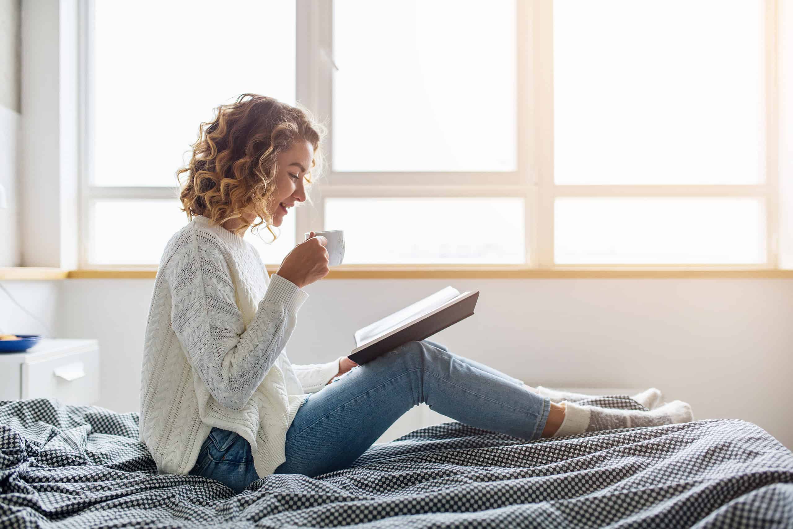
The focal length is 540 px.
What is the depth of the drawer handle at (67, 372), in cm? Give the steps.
Opposite edges: (54, 374), (84, 366)
Real span ≈ 9.8 cm
Span in pixels = √((84 - 54)² + (374 - 366)²) = 31 px
Depth = focal length · real span / span in pixels = 540 · 9.8 / 31 = 170.7 cm
